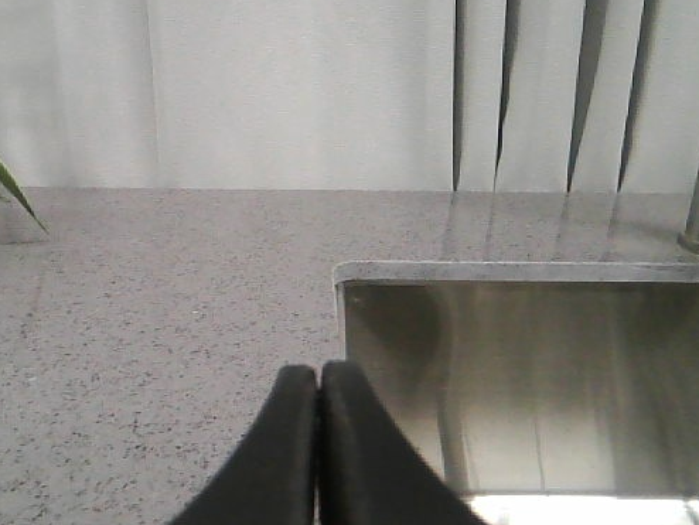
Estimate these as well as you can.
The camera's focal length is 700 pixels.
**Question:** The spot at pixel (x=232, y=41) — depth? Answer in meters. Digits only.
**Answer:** 0.607

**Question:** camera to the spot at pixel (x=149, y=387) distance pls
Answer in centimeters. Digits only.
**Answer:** 35.2

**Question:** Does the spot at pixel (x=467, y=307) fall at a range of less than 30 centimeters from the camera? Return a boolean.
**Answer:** false

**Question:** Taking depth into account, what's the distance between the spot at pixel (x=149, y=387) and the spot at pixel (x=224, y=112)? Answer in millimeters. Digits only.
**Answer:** 343

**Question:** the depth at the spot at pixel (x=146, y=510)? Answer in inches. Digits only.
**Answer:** 10.9

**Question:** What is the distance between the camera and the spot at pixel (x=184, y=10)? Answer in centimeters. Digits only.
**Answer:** 59.2

